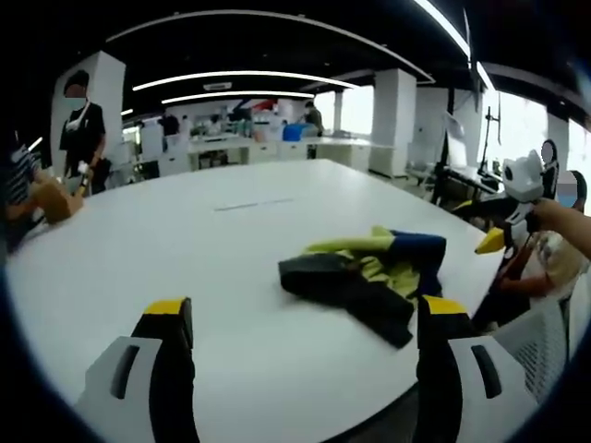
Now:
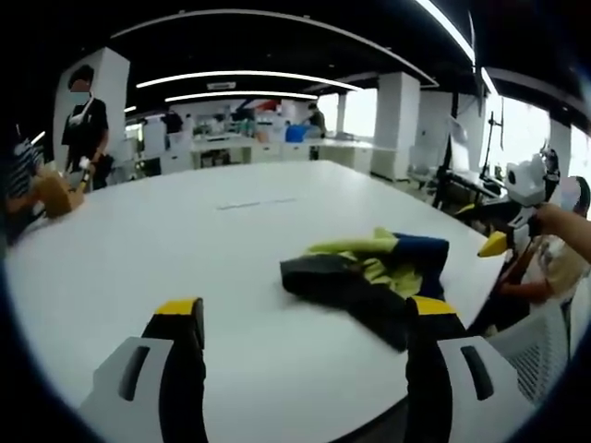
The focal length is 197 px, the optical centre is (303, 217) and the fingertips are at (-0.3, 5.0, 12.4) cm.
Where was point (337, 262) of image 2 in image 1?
[335, 261]
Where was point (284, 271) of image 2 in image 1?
[283, 271]
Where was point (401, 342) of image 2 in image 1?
[400, 339]
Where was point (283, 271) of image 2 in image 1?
[282, 271]
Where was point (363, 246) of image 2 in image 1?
[360, 245]
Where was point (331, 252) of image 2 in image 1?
[328, 251]
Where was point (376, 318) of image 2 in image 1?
[374, 316]
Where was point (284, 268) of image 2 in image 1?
[283, 267]
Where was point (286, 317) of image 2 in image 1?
[284, 316]
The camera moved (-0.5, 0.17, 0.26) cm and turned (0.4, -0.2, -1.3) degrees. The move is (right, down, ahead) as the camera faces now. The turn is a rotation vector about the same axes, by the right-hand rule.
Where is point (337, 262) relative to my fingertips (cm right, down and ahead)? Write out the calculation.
In image 1: (335, 261)
Lens distortion: small
With the camera's turn undone = (335, 261) rotated by (-0.4, 0.2, 1.3) degrees = (335, 263)
Disparity in x = 335 - 337 = -2 px, too small to triangulate
Depth by eye ≈ 27.7 cm
Right of the camera ≈ 4.9 cm
Down from the camera ≈ 6.6 cm
Offset = (right, down, depth) - fingertips = (4.9, 6.6, 27.7) - (-0.3, 5.0, 12.4) = (5.2, 1.6, 15.3) cm
Would closing now pinch that exact spot? no
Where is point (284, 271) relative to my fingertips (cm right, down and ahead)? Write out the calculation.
In image 1: (283, 271)
Lens distortion: small
With the camera's turn undone = (283, 271) rotated by (-0.4, 0.2, 1.3) degrees = (282, 272)
Disparity in x = 282 - 284 = -2 px, too small to triangulate
Depth by eye ≈ 26.0 cm
Right of the camera ≈ -2.6 cm
Down from the camera ≈ 7.4 cm
Offset = (right, down, depth) - fingertips = (-2.6, 7.4, 26.0) - (-0.3, 5.0, 12.4) = (-2.3, 2.4, 13.6) cm
Would closing now pinch that exact spot? no
